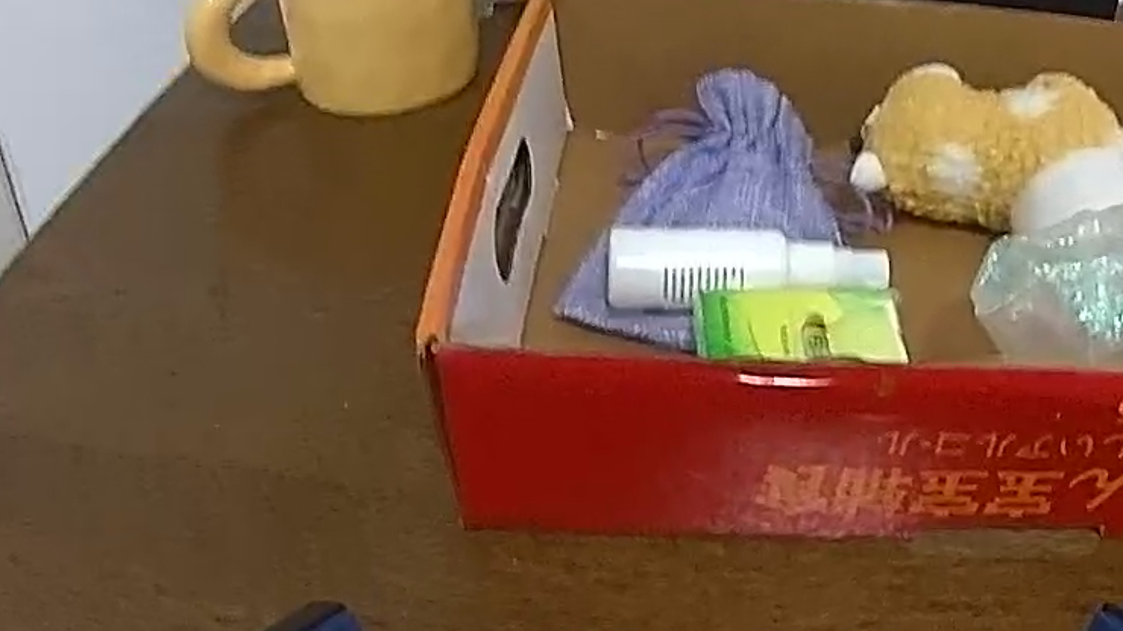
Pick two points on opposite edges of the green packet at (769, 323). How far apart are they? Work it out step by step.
Actual span ≈ 6.5 cm
Opposite edges: (697, 323), (900, 325)
Apparent span = √((900 − 697)² + (325 − 323)²) = 203 px
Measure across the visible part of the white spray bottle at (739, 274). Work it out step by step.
Actual span ≈ 9.6 cm
Opposite edges: (605, 267), (888, 283)
Apparent span = √((888 − 605)² + (283 − 267)²) = 283 px
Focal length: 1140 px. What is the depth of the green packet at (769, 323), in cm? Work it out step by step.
Depth = focal length × actual span ÷ apparent span = 1140 × 6.5 ÷ 203 = 36.5 cm
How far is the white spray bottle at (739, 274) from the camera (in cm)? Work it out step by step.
Depth = focal length × actual span ÷ apparent span = 1140 × 9.6 ÷ 283 = 38.7 cm
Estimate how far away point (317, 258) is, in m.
0.422
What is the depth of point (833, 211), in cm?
45.0
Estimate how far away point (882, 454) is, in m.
0.299
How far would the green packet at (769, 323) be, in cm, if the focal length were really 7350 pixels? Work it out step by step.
Depth = focal length × actual span ÷ apparent span = 7350 × 6.5 ÷ 203 = 235.3 cm
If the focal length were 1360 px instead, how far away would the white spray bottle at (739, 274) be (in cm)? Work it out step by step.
Depth = focal length × actual span ÷ apparent span = 1360 × 9.6 ÷ 283 = 46.1 cm
